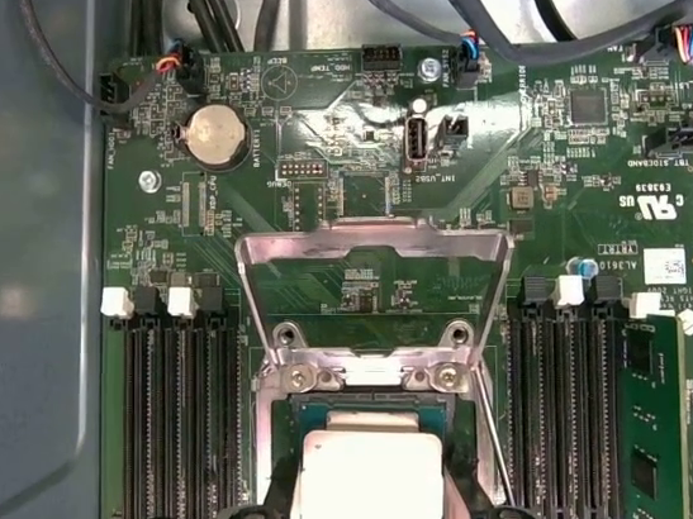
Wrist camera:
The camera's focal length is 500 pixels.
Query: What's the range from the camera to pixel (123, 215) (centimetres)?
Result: ~17.0 cm
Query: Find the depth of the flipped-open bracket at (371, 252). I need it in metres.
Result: ~0.164 m
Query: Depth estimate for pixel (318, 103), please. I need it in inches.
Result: ~6.7 in
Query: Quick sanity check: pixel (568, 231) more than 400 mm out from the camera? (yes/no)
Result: no
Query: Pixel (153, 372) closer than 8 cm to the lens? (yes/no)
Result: no
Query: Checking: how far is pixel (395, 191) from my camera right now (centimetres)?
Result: ~16.7 cm
